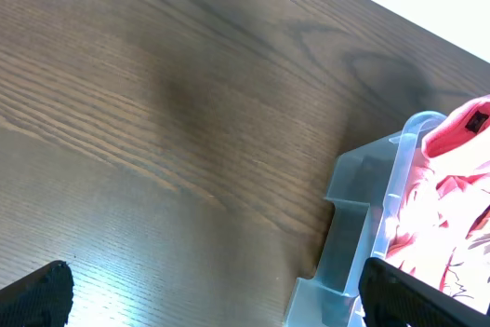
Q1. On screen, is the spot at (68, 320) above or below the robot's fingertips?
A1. below

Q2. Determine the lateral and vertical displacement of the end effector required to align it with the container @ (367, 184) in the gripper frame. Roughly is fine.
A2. 17 centimetres right, 8 centimetres down

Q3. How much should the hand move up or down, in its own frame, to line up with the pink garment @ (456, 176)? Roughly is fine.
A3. 4 centimetres down

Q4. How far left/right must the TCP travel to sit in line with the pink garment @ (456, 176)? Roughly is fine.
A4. 21 centimetres right

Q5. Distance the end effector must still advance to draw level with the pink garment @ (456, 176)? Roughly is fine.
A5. 15 centimetres

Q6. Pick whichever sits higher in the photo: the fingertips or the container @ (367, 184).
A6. the container @ (367, 184)

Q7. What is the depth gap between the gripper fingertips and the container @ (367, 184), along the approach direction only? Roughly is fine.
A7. 21 centimetres

